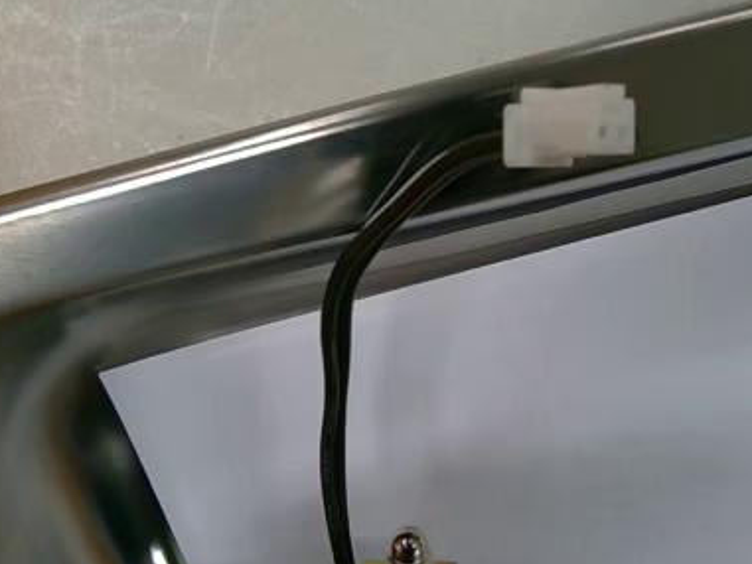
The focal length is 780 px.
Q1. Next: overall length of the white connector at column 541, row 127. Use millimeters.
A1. 12 millimeters

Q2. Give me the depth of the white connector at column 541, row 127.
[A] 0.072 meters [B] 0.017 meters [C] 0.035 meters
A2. [A]

